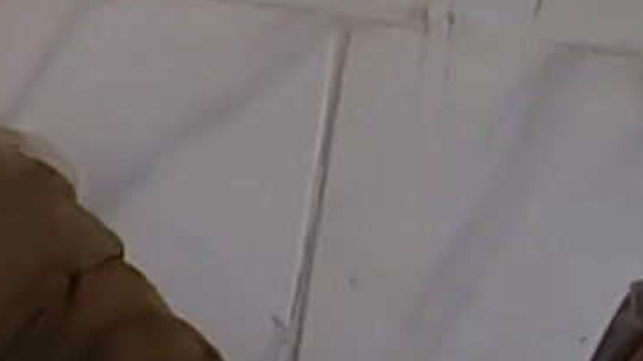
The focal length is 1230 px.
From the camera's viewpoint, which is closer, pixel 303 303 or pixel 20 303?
pixel 20 303

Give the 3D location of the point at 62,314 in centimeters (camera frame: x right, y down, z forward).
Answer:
(-7.0, 3.7, 34.6)

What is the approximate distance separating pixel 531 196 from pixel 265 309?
0.15 metres

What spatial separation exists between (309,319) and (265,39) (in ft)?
0.48

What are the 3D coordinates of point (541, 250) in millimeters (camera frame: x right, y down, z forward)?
(109, 35, 607)

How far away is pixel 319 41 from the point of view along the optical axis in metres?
0.65

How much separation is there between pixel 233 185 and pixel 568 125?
0.17 m

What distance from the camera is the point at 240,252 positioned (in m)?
0.64

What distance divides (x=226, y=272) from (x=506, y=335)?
14.5cm

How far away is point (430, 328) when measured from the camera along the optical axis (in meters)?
0.61

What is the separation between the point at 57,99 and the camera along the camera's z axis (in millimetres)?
648

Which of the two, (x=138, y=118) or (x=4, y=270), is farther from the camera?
(x=138, y=118)

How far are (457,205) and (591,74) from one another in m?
0.09

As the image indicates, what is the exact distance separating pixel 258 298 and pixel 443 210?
0.340ft

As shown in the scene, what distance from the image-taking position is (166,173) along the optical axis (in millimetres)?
640

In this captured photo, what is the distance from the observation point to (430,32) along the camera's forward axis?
63.0 cm

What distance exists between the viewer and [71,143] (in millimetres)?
644

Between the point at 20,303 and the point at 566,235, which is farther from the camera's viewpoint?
the point at 566,235

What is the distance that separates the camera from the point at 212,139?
642 millimetres

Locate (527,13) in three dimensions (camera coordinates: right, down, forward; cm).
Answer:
(10.3, -8.4, 61.1)

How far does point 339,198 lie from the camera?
631 millimetres
